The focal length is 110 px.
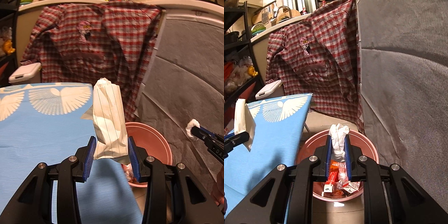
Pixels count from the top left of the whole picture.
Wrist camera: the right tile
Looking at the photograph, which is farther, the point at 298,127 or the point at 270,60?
the point at 270,60

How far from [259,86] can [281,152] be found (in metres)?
0.856

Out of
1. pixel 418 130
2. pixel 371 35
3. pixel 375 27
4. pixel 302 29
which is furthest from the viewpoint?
pixel 302 29

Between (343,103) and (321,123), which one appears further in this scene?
(321,123)

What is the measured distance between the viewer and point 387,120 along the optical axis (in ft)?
0.782

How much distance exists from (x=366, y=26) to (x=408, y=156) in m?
0.352

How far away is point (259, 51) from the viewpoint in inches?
24.59

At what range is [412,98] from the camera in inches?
4.92

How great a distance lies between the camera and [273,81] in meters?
0.786

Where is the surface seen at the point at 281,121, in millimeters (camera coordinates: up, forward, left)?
(-37, 388, 218)

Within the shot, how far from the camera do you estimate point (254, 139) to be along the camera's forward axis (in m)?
0.323

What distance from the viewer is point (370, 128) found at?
377 millimetres

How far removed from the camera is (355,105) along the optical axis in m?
0.638

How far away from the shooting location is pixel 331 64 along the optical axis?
50.0 cm

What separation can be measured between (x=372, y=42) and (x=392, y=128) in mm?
231

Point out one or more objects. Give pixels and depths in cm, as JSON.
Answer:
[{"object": "wadded white tissue", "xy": [338, 140], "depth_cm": 11.6}, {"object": "round pink plastic bin", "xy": [369, 146], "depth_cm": 31.1}]

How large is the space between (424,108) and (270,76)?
1.000 meters

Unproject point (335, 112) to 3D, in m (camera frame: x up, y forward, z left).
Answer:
(-0.006, 0.805, 0.003)
